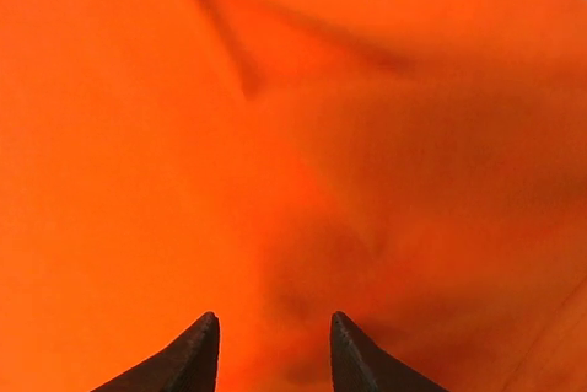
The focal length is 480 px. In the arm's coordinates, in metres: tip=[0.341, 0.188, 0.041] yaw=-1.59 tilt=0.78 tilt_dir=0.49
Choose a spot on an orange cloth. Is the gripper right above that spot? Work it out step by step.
Orange cloth: pixel (418, 146)
Spot straight below the gripper: (304, 301)
Offset right in the image ≈ 0.037 m
Offset up in the image ≈ 0.053 m
Image right, in the arm's axes = (cos(yaw), sin(yaw)) = (cos(-1.59), sin(-1.59)) = (-0.019, -1.000)
Image up, in the arm's axes = (-sin(yaw), cos(yaw)) = (1.000, -0.019)
Move = offset right * image right + offset up * image up = 0.037 * (-0.019, -1.000) + 0.053 * (1.000, -0.019) = (0.052, -0.038) m
Target = tip + move = (0.341, 0.188) + (0.052, -0.038) = (0.393, 0.150) m
Distance to move = sqrt(0.052^2 + (-0.038)^2) = 0.064 m
Lined up (within 0.02 m)? 0.064 >= 0.02, so no
